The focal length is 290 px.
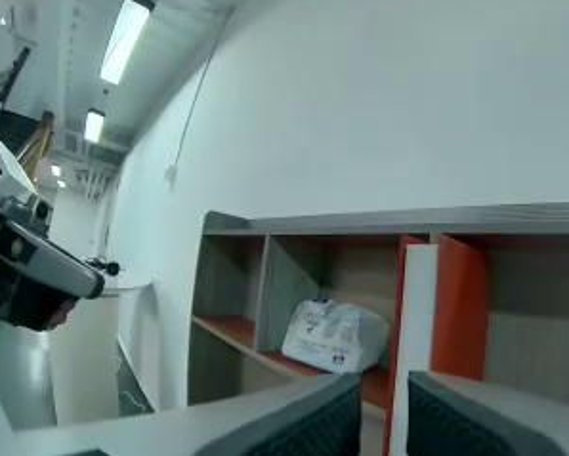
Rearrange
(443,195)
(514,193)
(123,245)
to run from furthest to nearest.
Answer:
(123,245) > (443,195) > (514,193)

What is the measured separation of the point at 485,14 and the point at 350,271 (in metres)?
0.576

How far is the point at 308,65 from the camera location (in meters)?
0.819

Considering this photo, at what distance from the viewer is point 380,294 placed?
46.3cm

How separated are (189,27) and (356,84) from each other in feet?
7.371

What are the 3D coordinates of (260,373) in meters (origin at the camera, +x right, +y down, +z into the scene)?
(-0.075, 0.368, 0.719)

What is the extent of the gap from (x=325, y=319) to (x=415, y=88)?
1.519 feet

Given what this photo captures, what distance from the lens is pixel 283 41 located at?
1.021 meters

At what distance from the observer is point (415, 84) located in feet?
1.597

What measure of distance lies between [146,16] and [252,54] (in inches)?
41.35

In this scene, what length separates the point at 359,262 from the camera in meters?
0.512

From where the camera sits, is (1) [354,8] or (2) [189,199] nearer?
(1) [354,8]

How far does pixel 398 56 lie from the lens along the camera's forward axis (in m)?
0.538

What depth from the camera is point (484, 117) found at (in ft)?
1.193

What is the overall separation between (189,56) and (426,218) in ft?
9.483

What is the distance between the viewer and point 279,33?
3.533 feet

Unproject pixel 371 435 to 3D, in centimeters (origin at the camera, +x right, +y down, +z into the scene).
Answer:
(12.3, 35.3, 41.0)

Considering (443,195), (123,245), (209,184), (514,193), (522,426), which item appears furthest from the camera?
(123,245)

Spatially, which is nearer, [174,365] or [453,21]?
[453,21]

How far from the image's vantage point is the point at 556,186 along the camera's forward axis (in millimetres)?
264

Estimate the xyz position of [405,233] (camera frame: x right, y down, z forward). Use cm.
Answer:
(13.8, 0.7, 31.1)

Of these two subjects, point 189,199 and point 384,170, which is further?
point 189,199

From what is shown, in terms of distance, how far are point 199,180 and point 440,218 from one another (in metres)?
1.131
